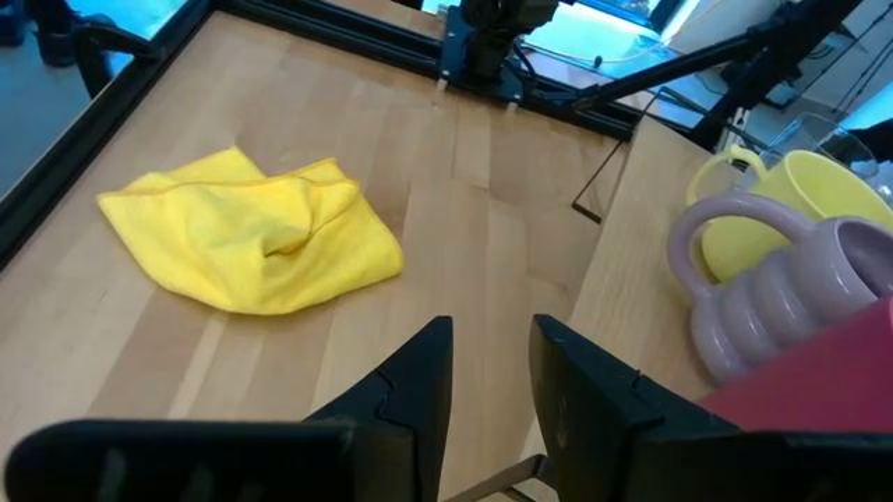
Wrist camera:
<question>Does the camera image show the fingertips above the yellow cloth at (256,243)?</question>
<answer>No.</answer>
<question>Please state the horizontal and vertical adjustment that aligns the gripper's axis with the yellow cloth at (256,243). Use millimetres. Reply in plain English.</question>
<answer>Aligning the claw with the yellow cloth at (256,243) in the gripper's frame takes 160 mm to the left and 54 mm down.</answer>
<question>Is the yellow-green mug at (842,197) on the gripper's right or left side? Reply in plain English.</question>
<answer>Relative to the gripper, the yellow-green mug at (842,197) is on the right.</answer>
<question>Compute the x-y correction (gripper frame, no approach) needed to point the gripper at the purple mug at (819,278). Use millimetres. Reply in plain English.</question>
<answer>The alignment correction needed for the purple mug at (819,278) in the gripper frame is 176 mm to the right and 33 mm down.</answer>
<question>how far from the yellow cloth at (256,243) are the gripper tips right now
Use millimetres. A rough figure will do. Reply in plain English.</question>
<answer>The yellow cloth is located 285 mm from the end effector's fingertips.</answer>
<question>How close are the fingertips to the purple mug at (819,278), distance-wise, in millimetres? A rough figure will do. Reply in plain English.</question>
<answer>The distance separating the purple mug at (819,278) from the fingertips is 212 mm.</answer>
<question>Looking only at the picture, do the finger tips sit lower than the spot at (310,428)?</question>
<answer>No.</answer>
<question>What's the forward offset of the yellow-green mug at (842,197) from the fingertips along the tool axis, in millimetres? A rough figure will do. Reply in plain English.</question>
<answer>Measured along the approach axis, the fingertips are short of the yellow-green mug at (842,197) by 223 mm.</answer>
